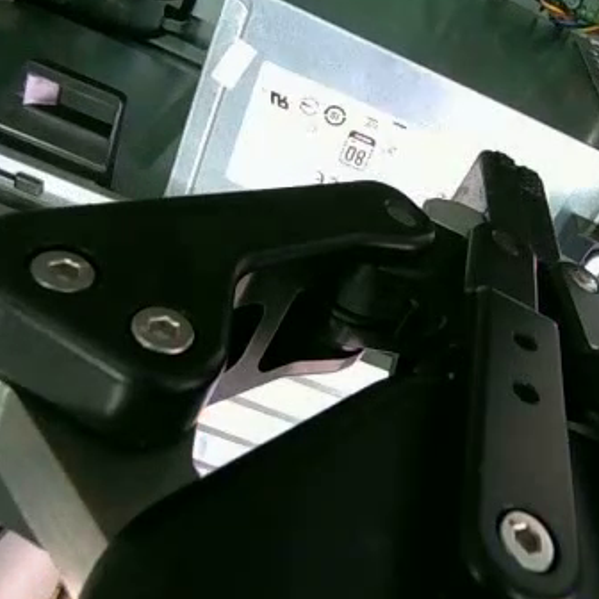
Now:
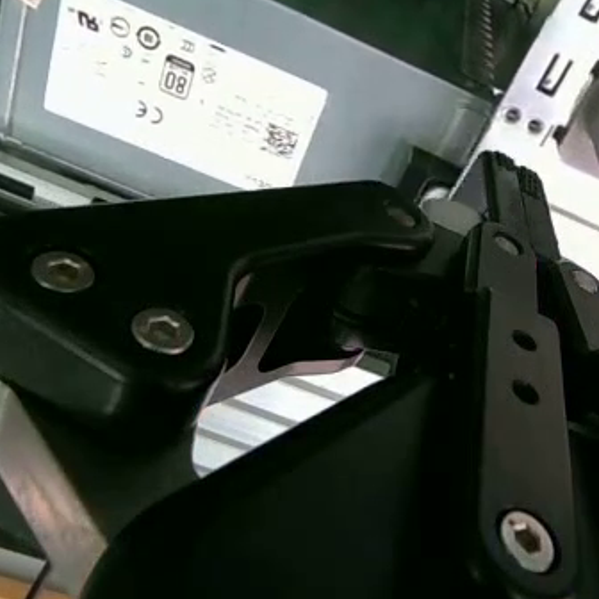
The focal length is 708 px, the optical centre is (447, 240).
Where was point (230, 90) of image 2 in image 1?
[407, 162]
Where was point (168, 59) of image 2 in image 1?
[351, 135]
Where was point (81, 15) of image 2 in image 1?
[273, 94]
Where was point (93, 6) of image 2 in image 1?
[286, 86]
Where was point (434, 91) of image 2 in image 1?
out of view
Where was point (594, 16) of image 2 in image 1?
out of view
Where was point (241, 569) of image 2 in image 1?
on the gripper
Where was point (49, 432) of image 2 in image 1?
on the gripper
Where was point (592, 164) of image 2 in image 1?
out of view
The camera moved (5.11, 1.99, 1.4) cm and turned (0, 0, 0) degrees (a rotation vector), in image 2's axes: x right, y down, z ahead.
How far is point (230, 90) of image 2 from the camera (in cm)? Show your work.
In image 1: (407, 162)
Lens distortion: small
Without the rotation = (407, 162) rotated by (0, 0, 0) degrees = (407, 162)
Disparity in x = 407 - 230 = 177 px
Pixels from centre = 407 - 447 = -40 px
Depth = (focal length × move right - pixels from centre × move ahead) / disparity = (708 × 5.11 - (-40) × 1.4) / 177 = (3617.88 - (-56)) / 177 = 3673.88 / 177 = 20.8 cm
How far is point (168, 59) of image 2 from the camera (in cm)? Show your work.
In image 1: (351, 135)
Lens distortion: small
Without the rotation = (351, 135) rotated by (0, 0, 0) degrees = (351, 135)
Disparity in x = 351 - 168 = 183 px
Pixels from centre = 351 - 447 = -96 px
Depth = (focal length × move right - pixels from centre × move ahead) / disparity = (708 × 5.11 - (-96) × 1.4) / 183 = (3617.88 - (-134.4)) / 183 = 3752.28 / 183 = 20.5 cm
